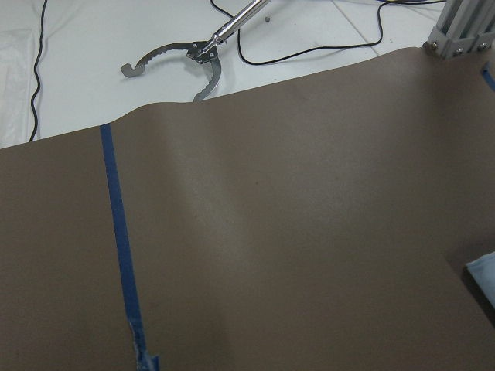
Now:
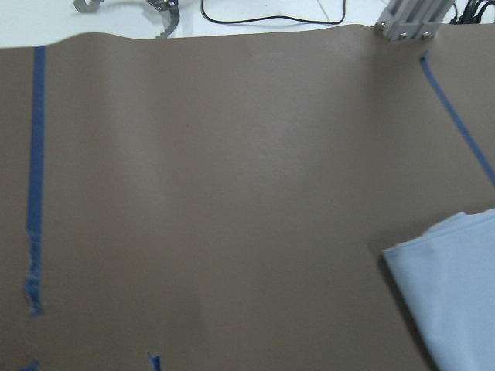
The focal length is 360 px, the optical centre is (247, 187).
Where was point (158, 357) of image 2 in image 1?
out of view
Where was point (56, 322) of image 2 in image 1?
out of view
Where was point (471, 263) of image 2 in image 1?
out of view
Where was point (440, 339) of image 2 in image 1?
out of view
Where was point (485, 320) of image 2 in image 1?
out of view
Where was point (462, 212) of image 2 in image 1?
out of view
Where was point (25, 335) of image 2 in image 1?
out of view
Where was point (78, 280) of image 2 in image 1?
out of view
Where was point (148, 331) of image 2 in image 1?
out of view
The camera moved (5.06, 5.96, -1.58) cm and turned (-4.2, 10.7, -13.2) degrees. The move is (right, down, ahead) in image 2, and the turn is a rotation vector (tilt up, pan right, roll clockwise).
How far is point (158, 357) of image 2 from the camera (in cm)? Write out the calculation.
Match in image 1: out of view, so can't triangulate
Depth by eye ≈ 23.2 cm
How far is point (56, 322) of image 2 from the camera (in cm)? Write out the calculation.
Match in image 1: out of view, so can't triangulate
Depth by eye ≈ 22.7 cm
